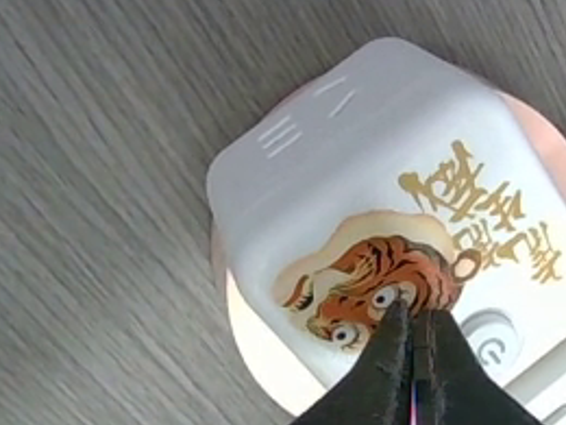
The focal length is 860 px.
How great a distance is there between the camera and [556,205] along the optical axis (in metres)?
0.150

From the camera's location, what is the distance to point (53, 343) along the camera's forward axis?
23.5 cm

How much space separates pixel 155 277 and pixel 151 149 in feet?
0.115

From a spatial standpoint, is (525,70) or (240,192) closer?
(240,192)

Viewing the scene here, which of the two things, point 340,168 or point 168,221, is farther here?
point 168,221

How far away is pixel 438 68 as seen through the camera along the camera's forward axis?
0.158 meters

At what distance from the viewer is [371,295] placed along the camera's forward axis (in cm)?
14.7

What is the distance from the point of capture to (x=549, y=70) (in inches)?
9.23

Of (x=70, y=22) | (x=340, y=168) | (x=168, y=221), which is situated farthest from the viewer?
(x=168, y=221)

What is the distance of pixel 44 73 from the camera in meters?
0.212

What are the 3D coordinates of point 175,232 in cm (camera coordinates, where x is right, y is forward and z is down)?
(-2.7, 23.1, 0.5)

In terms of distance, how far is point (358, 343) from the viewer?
15.0cm

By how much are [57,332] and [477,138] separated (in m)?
0.135

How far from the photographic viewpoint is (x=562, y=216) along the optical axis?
5.93 inches

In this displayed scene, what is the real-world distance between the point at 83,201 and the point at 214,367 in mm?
59

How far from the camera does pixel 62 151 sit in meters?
0.219

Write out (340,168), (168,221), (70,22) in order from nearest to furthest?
(340,168), (70,22), (168,221)

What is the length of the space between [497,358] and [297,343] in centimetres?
3.7

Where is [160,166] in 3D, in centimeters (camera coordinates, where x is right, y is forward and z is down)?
(-3.0, 22.4, -1.1)

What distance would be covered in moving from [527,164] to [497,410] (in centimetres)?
6.3

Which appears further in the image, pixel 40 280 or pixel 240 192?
pixel 40 280

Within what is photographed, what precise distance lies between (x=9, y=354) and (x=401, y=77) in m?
0.133

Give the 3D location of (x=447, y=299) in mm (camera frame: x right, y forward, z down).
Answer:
(29, 149, 15)
